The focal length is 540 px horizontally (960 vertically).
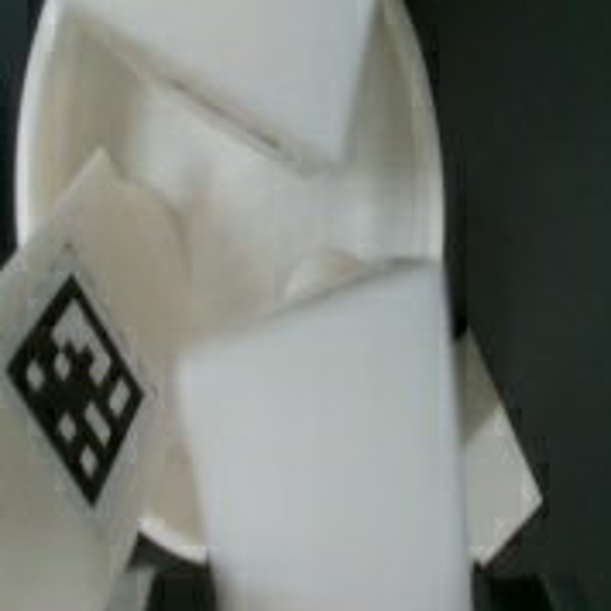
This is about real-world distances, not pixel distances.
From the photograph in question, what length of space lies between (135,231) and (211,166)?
0.03 meters

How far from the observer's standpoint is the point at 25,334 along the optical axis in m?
0.10

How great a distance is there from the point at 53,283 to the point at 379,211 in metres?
0.08

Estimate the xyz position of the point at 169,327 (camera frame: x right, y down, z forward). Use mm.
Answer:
(-34, 3, 135)

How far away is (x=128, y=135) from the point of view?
0.15 meters

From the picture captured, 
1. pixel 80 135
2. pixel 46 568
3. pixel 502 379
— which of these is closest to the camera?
pixel 46 568

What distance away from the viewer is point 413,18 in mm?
148

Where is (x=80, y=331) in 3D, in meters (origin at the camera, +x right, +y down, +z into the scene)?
(-0.044, 0.003, 0.106)

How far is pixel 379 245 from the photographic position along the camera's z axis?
0.504ft

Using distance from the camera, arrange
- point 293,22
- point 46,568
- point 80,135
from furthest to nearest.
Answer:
point 80,135, point 46,568, point 293,22

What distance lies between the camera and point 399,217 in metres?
0.14

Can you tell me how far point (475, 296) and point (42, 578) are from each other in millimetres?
124

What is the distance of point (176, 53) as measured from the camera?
0.206 ft

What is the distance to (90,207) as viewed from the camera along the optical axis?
0.12m

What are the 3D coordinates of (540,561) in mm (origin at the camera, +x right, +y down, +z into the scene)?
(79, 49, 183)

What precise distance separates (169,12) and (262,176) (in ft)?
0.30

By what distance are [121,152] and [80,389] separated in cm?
6.0

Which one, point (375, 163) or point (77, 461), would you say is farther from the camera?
point (375, 163)

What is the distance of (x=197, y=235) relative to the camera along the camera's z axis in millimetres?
157

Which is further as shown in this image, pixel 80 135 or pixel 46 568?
pixel 80 135

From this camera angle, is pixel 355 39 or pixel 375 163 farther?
pixel 375 163

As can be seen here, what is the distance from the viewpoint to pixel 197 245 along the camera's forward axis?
15.8cm
